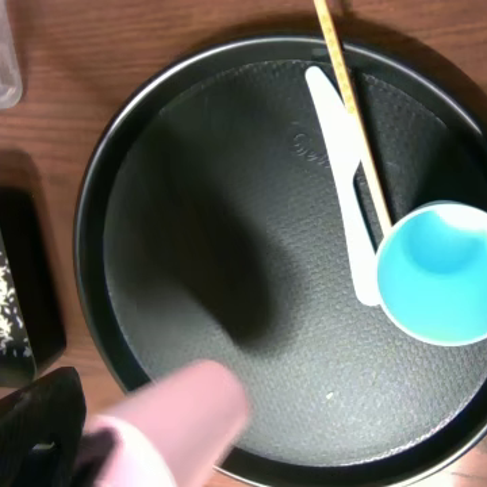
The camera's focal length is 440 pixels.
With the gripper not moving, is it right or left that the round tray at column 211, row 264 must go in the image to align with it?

right

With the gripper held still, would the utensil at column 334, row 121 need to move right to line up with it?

no

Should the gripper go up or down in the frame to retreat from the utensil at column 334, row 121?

down

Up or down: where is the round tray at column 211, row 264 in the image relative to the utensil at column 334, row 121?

down

